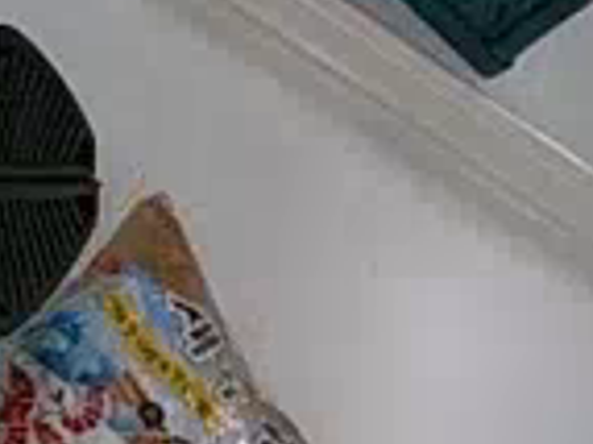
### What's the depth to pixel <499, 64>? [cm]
roughly 42.7 cm

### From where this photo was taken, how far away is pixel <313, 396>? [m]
roughly 0.312 m

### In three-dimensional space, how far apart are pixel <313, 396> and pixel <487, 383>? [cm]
roughly 8.7 cm

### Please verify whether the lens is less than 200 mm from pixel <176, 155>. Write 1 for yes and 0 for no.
0

